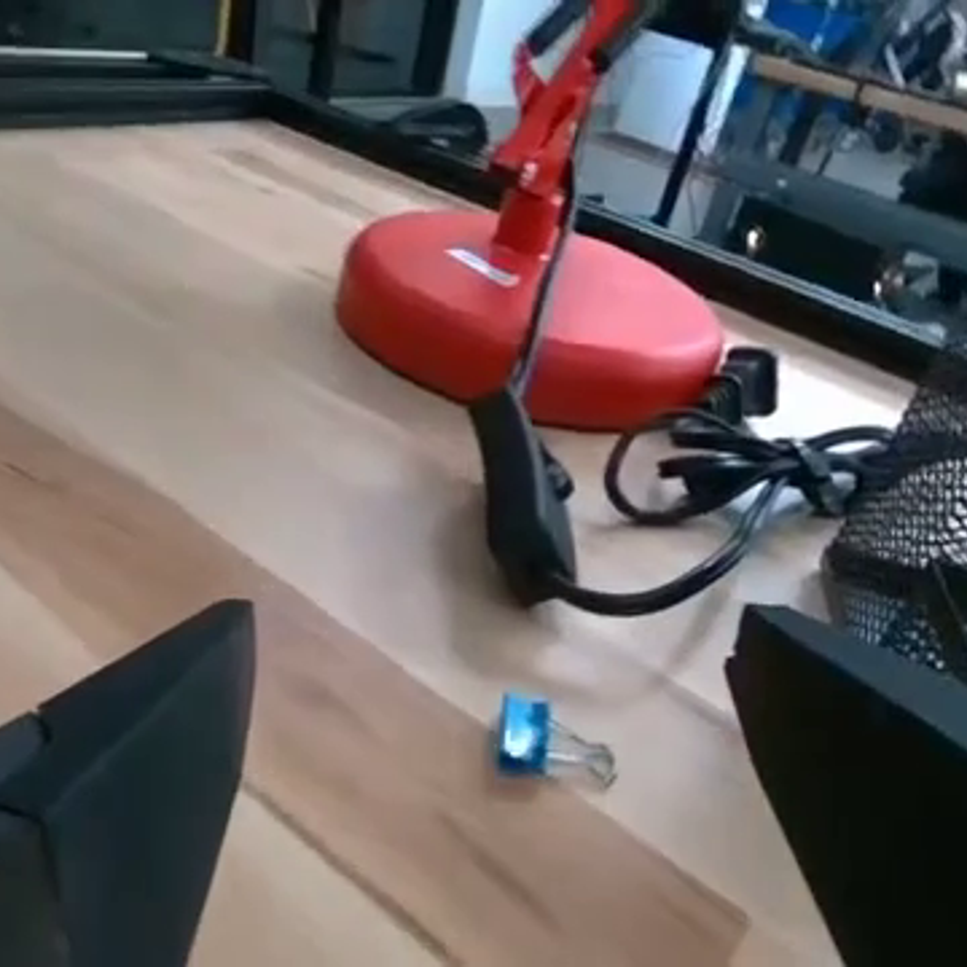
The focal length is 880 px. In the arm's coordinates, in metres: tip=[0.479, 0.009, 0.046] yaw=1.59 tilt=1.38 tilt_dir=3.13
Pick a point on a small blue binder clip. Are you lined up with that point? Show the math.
Small blue binder clip: pixel (538, 748)
Spot straight below the gripper: (427, 901)
Gap right in the image ≈ 0.022 m
Gap up in the image ≈ 0.031 m
Image right, in the arm's axes = (cos(yaw), sin(yaw)) = (cos(1.59), sin(1.59)) = (-0.019, 1.000)
Image up, in the arm's axes = (-sin(yaw), cos(yaw)) = (-1.000, -0.019)
Move = gap right × image right + gap up × image up = 0.022 × (-0.019, 1.000) + 0.031 × (-1.000, -0.019) = (-0.031, 0.021) m
New position = tip + move = (0.479, 0.009) + (-0.031, 0.021) = (0.448, 0.030) m
Length of the move = √((-0.031)² + 0.021²) = 0.037 m
Lined up (within 0.02 m)? 0.037 ≥ 0.02, so no
